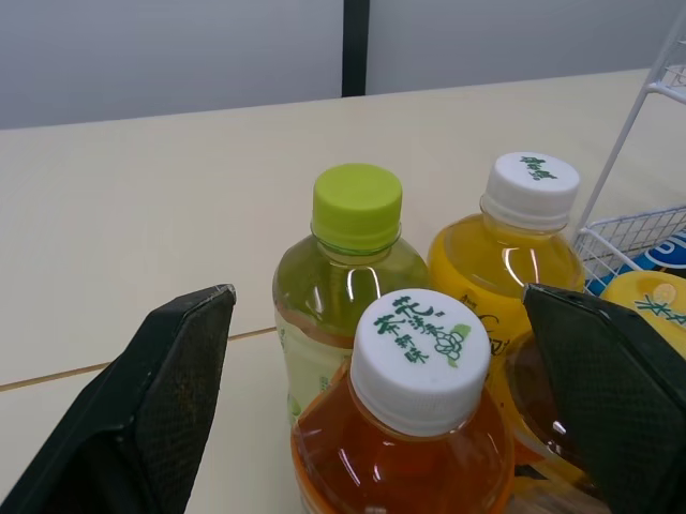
What depth does the camera see the amber bottle at (413,401) at? Report lengths in cm. 8 centimeters
Distance of the spot at pixel (352,288) from the lens? Report lengths in cm. 14 centimeters
Distance from the amber bottle at (413,401) to the spot at pixel (394,195)? Report lengths in cm. 7 centimeters
How far away from the viewer does the spot at pixel (394,195) sit? Report lengths in cm. 13 centimeters
Quick one: depth of the spot at pixel (383,278)? Report lengths in cm. 14 centimeters
